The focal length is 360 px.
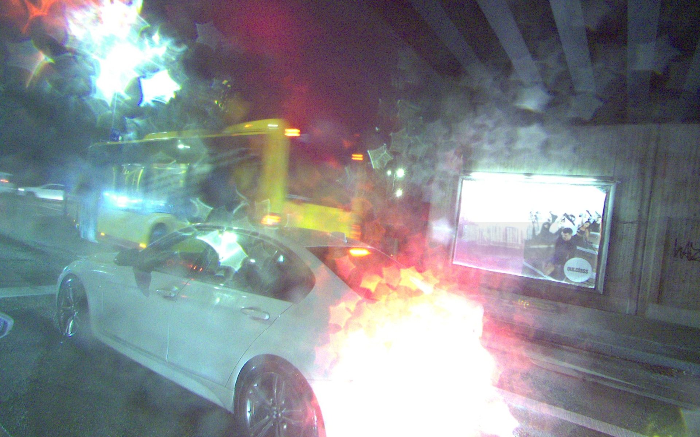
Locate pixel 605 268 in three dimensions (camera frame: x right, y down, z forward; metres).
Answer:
(6.34, 0.95, 8.97)

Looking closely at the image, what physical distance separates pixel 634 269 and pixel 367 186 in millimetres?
6997

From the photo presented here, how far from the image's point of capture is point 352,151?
6874 mm

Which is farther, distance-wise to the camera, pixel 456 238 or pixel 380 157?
pixel 380 157

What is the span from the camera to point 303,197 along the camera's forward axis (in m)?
5.98

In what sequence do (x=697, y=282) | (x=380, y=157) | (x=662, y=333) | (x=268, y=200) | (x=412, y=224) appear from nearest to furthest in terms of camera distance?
(x=268, y=200), (x=662, y=333), (x=697, y=282), (x=412, y=224), (x=380, y=157)

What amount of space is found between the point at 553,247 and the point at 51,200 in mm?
36281

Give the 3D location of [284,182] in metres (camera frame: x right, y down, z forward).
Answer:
(-1.06, -0.69, 5.64)

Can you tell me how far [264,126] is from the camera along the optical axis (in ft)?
19.6

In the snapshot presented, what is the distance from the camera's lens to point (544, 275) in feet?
31.6

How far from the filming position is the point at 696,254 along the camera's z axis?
827 cm

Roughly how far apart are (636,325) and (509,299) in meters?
2.56

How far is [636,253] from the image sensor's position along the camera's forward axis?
28.9ft

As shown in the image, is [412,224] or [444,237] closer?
[444,237]

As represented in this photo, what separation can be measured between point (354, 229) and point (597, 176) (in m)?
6.73

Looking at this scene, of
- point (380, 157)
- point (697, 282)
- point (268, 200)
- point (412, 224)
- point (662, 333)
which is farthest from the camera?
point (380, 157)

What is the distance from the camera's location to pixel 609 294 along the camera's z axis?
9.04m

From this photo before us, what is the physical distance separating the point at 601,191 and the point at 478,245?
330cm

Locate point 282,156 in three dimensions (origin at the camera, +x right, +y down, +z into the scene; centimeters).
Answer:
(-109, -108, 564)

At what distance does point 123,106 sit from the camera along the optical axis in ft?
80.1

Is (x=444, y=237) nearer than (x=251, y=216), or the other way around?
(x=251, y=216)

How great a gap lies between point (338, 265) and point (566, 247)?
8.69 metres

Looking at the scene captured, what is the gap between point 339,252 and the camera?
2.82 m
